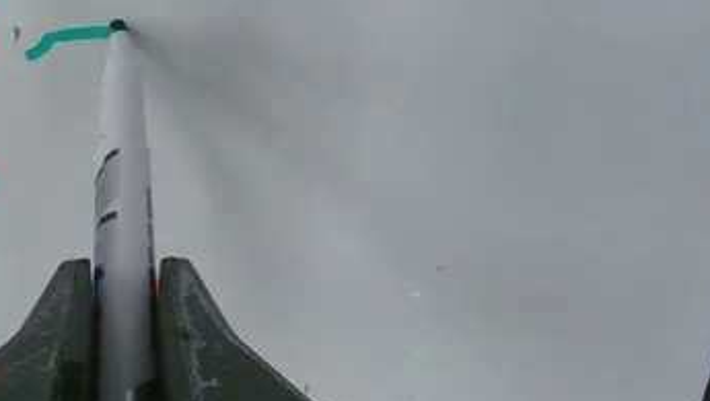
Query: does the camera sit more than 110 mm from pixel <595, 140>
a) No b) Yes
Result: b) Yes
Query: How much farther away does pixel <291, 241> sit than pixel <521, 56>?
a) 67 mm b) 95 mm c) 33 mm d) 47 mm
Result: c) 33 mm
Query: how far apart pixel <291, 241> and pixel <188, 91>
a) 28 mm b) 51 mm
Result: b) 51 mm
